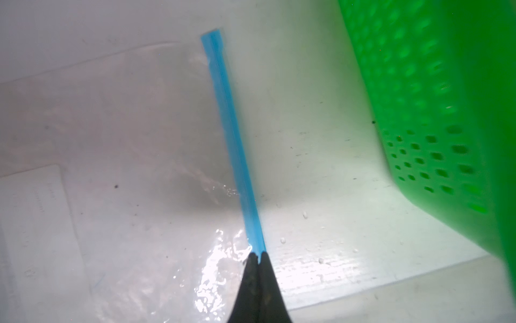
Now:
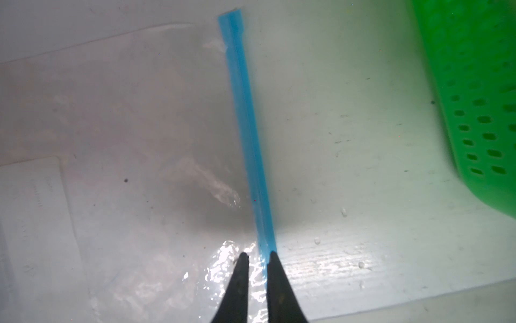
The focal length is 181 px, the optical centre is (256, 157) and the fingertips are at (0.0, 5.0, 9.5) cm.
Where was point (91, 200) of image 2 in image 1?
[91, 203]
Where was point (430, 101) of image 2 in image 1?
[371, 121]
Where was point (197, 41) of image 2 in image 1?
[183, 57]
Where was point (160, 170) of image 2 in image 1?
[153, 173]
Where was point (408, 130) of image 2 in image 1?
[354, 145]
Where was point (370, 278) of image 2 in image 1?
[329, 272]
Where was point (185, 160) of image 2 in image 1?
[176, 164]
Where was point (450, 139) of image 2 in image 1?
[386, 153]
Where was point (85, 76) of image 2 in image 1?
[82, 91]
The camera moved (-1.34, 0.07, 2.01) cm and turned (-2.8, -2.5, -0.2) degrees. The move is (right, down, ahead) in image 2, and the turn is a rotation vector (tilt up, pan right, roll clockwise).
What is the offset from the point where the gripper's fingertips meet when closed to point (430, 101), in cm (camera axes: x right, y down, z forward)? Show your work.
Match in image 1: (371, 121)
Lens distortion: small
Without the rotation = (371, 121) rotated by (2.8, 2.5, 0.2) degrees = (384, 111)
Parallax in x = 384 - 430 = -46 px
Pixels from centre = 384 - 256 = 128 px
Depth = (focal length * move right - pixels from centre * move ahead) / parallax = (181 * (-1.34) - 128 * 2.01) / (-46) = (-242.54 - 257.28) / (-46) = -499.82 / (-46) = 10.9 cm
Right of the camera: about 10.5 cm
Down from the camera: about -3.2 cm
Offset = (right, down, depth) - fingertips = (10.5, -3.2, 10.9) - (0.0, 5.0, 9.5) = (10.5, -8.2, 1.4) cm
Between the fingers? no
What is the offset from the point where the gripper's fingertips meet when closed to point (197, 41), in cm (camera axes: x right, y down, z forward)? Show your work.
Match in image 1: (183, 57)
Lens distortion: small
Without the rotation = (183, 57) rotated by (2.8, 2.5, 0.2) degrees = (190, 47)
Parallax in x = 190 - 197 = -7 px, too small to triangulate
Depth: about 11.3 cm
Right of the camera: about -3.7 cm
Down from the camera: about -6.8 cm
Offset = (right, down, depth) - fingertips = (-3.7, -6.8, 11.3) - (0.0, 5.0, 9.5) = (-3.7, -11.8, 1.8) cm
Between the fingers? no
